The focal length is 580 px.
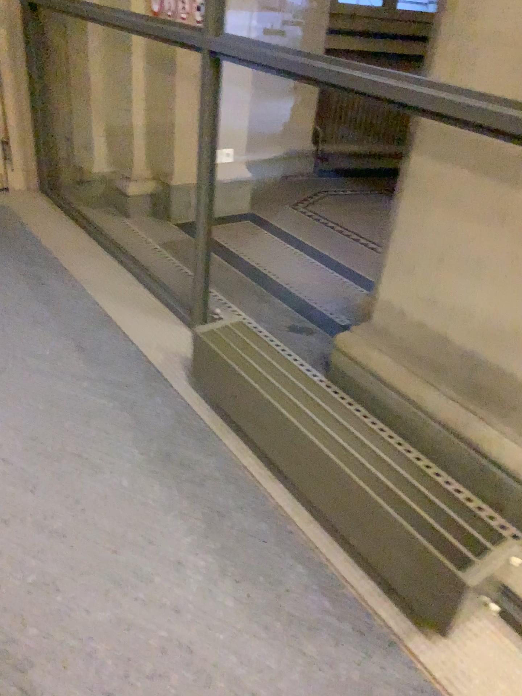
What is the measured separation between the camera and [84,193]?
3.83m

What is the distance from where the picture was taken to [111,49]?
324cm

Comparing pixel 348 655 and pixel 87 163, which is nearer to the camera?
pixel 348 655

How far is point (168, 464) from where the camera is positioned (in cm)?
184

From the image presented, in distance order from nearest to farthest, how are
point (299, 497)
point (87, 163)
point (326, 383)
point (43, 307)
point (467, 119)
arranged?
point (467, 119)
point (299, 497)
point (326, 383)
point (43, 307)
point (87, 163)

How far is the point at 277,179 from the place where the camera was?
4.44 meters

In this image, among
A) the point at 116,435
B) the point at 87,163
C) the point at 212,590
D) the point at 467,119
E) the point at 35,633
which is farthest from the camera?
the point at 87,163

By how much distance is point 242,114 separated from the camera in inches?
142

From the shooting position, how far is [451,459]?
1.93 metres

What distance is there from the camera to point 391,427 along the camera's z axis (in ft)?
7.15

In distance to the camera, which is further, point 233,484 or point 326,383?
point 326,383

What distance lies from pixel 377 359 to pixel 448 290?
1.29 feet

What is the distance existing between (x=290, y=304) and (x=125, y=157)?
1.59 meters

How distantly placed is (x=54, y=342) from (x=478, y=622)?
183cm

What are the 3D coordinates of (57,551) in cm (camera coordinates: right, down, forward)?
(-54, 56, 153)

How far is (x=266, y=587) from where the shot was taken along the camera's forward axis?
1.50 metres

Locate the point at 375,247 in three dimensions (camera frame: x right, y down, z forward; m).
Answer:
(0.72, -0.59, 3.62)

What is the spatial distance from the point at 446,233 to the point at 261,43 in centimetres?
83

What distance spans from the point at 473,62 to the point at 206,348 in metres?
1.21

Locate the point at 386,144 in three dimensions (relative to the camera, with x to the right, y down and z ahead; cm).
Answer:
(108, -168, 494)

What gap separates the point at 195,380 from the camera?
2.18 metres

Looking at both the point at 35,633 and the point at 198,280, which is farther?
the point at 198,280

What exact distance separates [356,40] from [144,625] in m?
4.22
